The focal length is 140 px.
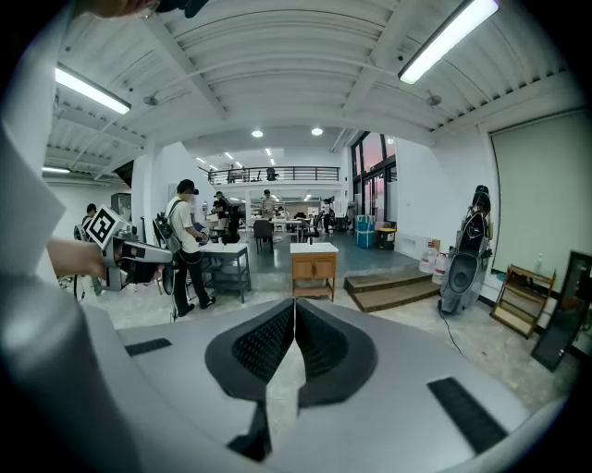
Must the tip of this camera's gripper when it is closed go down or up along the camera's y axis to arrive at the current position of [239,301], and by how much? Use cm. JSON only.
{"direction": "down", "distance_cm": 91.9}

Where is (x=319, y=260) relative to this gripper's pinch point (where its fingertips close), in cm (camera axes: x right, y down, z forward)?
(27.3, 27.9, 161.1)

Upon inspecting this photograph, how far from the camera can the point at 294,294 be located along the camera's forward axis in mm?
1853

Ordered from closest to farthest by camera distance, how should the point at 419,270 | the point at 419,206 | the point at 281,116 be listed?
the point at 281,116
the point at 419,270
the point at 419,206

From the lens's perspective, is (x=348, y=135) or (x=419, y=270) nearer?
(x=419, y=270)

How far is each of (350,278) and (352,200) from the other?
5264 mm

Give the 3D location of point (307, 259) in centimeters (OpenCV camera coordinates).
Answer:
(11.6, 30.6, 171.0)

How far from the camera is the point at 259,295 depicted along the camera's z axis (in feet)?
6.645

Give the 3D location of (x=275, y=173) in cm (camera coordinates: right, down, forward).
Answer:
(-113.0, -301.8, 656.7)

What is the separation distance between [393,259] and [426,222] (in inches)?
41.73

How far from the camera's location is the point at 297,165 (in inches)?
265.08

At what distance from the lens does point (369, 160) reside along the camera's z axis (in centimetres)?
497.0

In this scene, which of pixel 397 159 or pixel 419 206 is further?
pixel 397 159

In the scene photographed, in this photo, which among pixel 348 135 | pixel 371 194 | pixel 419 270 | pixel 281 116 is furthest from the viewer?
pixel 348 135

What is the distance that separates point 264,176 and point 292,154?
183.0 centimetres

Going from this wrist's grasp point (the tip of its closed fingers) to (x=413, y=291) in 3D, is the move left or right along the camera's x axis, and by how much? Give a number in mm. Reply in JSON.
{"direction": "right", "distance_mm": 1717}

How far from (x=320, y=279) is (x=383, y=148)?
4741 millimetres

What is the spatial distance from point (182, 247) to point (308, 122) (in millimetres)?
2405

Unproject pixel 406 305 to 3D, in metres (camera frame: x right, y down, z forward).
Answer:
(1.489, 0.978, 1.531)

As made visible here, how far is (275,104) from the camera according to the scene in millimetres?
1601

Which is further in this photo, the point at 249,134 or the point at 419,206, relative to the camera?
the point at 249,134

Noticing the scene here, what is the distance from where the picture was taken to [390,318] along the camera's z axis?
1.364 m

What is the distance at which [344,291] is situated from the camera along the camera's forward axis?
2076 mm

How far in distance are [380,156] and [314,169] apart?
3187 millimetres

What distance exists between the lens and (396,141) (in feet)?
9.419

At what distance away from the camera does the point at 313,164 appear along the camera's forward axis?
22.135ft

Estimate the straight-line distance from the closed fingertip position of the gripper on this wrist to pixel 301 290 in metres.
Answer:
1.985
